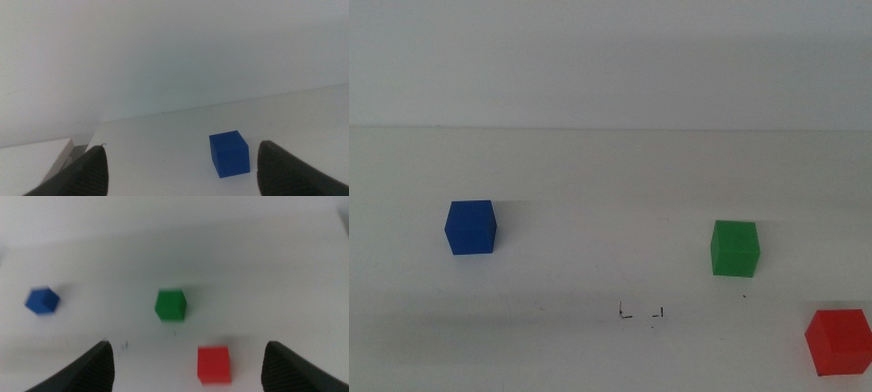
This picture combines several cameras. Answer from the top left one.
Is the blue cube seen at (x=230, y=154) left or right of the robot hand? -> right
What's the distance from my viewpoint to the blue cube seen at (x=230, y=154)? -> 37 cm
